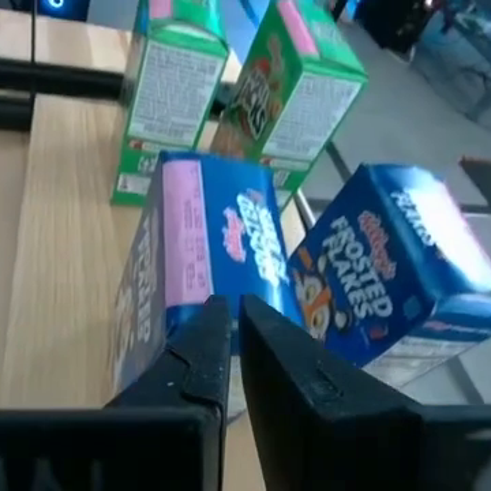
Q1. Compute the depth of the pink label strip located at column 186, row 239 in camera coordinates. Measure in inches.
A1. ~5.2 inches

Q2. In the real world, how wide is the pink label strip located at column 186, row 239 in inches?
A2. ~0.5 inches

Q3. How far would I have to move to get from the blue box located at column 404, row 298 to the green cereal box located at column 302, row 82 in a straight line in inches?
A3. ~5.0 inches

